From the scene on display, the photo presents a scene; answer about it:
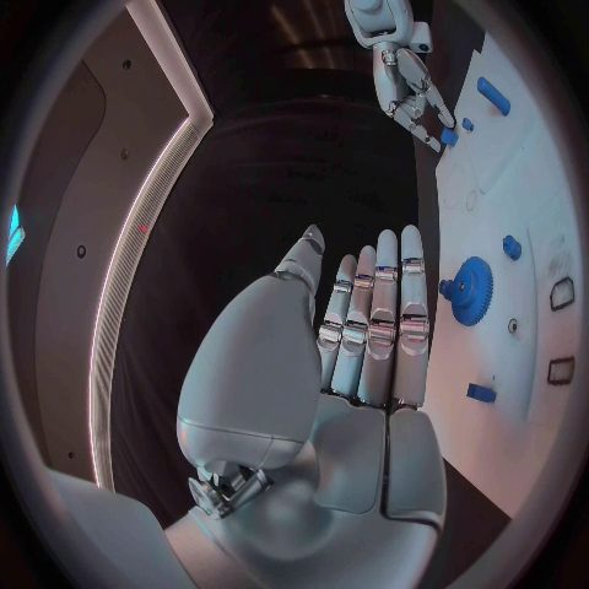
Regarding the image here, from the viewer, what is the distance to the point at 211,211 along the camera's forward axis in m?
0.816

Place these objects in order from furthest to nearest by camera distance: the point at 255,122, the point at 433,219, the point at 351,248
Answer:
the point at 255,122
the point at 351,248
the point at 433,219

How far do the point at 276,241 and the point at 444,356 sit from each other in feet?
2.063

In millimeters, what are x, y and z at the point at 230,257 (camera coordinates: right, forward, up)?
(-301, 712, 134)

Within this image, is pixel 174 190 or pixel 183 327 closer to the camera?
pixel 183 327

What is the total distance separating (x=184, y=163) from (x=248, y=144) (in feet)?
2.242

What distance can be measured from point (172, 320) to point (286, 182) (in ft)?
2.622

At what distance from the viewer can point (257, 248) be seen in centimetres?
68.7

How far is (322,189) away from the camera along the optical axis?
677 millimetres

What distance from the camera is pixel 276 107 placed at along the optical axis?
0.912 meters

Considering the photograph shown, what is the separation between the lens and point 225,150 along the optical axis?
0.940 metres

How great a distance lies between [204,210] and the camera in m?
0.837

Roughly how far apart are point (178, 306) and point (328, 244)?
2.486 feet

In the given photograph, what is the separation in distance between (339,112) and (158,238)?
135.7 centimetres

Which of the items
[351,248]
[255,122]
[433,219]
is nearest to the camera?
[433,219]

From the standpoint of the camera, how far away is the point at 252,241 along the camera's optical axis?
702mm

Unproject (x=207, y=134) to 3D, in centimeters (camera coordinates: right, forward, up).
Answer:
(-79.4, 110.9, 114.3)

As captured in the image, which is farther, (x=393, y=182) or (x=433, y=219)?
(x=393, y=182)

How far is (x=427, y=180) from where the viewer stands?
28.4 centimetres

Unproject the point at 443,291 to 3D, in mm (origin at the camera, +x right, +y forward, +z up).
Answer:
(189, 167, 3)

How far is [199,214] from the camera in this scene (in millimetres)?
842

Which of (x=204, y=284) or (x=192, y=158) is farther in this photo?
(x=192, y=158)

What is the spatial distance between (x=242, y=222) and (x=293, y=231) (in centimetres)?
26.3
